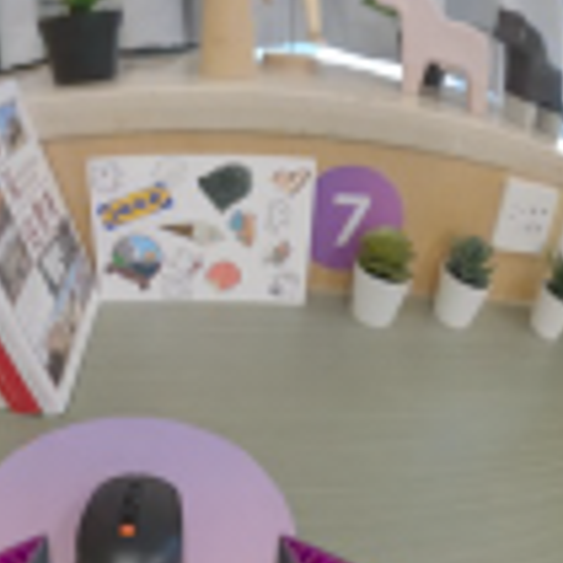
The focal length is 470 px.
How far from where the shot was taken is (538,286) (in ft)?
1.83

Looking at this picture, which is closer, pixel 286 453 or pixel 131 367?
pixel 286 453

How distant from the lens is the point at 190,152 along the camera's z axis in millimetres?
418

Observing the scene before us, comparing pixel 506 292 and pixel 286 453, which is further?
pixel 506 292

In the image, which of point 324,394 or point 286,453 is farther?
point 324,394

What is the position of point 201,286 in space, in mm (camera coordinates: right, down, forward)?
(-81, 5, 474)

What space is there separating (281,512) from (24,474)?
188mm

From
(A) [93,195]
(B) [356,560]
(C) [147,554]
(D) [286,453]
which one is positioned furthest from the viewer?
(A) [93,195]

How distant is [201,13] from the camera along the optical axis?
1.351 ft

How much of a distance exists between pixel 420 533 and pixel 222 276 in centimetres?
30.3

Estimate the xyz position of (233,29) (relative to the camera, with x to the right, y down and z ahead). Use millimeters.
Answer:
(-30, -250, 414)

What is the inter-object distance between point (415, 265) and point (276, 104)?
0.23 metres

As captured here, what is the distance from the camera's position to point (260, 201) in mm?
447

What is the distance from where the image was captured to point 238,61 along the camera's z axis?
431 millimetres

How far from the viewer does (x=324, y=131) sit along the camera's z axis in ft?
1.39

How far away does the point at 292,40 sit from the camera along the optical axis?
76.9 centimetres

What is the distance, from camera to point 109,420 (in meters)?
0.33

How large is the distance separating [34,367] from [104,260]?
16.3cm

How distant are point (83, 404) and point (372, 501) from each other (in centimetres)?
24.2

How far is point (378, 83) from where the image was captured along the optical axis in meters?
0.54

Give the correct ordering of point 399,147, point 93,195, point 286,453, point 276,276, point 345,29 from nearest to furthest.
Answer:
point 286,453 → point 93,195 → point 399,147 → point 276,276 → point 345,29

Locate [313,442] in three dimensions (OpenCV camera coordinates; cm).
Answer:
(2.9, 12.2, 35.1)

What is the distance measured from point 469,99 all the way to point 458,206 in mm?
135
